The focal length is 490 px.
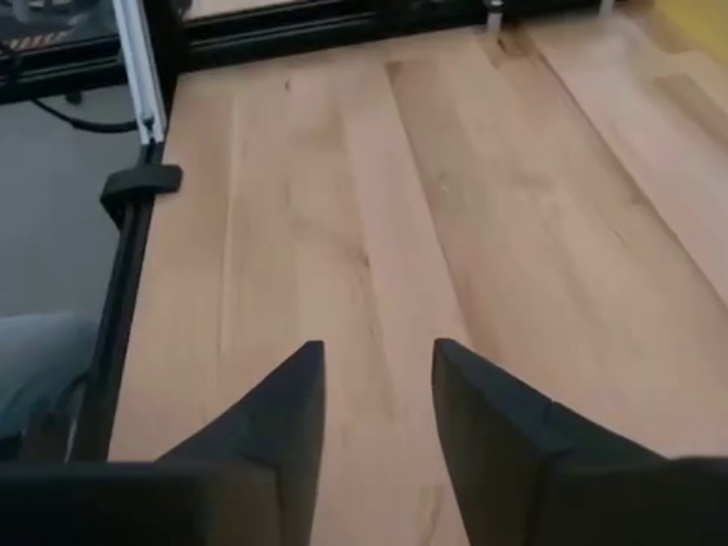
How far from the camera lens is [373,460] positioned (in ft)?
0.763

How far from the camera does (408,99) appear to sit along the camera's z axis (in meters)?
0.412

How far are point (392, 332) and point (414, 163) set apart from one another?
0.145 meters

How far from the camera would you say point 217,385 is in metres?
0.262

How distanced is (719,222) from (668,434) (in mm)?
150

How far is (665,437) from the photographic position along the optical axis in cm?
23.2

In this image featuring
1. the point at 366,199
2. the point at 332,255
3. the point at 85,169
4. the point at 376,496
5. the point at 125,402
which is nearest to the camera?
the point at 376,496

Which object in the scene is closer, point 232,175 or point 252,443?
point 252,443

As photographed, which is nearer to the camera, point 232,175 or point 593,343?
point 593,343

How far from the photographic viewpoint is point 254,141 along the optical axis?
0.394 m

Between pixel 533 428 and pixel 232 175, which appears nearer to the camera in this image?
pixel 533 428

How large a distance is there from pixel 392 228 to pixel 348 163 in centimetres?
7.6

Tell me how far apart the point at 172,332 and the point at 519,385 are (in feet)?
0.811

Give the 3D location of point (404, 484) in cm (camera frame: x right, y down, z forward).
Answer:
(1.8, 9.7, 22.5)

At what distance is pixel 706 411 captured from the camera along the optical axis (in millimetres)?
238

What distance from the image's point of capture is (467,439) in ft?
0.279

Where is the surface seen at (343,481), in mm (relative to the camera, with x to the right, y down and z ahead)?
(-10, 97, 227)

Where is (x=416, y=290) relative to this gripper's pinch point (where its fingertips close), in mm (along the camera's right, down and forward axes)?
(26, -9, 182)

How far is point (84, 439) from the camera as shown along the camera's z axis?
0.807ft

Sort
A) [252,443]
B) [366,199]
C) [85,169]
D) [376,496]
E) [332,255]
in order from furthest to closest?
[85,169]
[366,199]
[332,255]
[376,496]
[252,443]

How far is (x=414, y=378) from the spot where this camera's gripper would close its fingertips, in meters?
0.154

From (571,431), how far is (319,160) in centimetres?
32.9

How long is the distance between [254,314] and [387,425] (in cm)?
10.3

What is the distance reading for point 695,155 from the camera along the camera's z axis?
13.59 inches

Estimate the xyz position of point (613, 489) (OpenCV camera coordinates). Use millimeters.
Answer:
(25, 22, 50)

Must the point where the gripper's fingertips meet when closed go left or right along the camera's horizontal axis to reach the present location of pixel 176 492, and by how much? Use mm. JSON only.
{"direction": "left", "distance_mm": 17}

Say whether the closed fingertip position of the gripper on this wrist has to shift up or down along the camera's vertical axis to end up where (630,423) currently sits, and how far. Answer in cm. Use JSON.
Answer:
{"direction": "down", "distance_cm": 5.2}
